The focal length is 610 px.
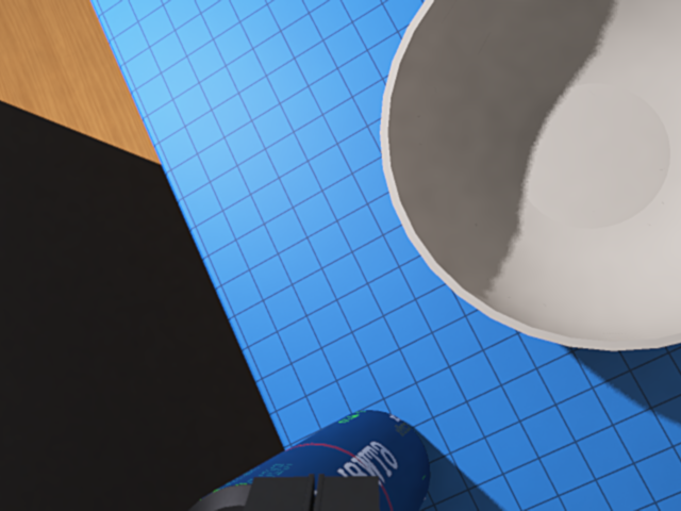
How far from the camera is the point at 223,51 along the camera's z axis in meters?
0.325

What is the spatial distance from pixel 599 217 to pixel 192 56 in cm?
22.2

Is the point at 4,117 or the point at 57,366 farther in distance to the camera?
the point at 4,117

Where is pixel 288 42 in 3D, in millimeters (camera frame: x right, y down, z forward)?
(-26, -109, 315)

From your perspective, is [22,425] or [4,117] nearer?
[22,425]

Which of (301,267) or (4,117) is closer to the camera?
(301,267)

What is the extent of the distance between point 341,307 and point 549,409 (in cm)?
10.5

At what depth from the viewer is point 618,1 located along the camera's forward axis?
9.80 inches

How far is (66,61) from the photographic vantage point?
148.9cm

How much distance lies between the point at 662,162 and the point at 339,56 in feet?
0.518

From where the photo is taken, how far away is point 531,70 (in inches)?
10.63

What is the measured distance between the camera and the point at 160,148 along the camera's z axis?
33.2 cm

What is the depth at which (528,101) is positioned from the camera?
27.1 cm

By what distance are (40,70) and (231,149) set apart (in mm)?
1416

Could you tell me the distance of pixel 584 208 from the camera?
26.1 centimetres

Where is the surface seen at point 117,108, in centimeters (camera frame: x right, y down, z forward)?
(-51.0, -33.8, 143.5)

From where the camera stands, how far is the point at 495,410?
0.269 metres
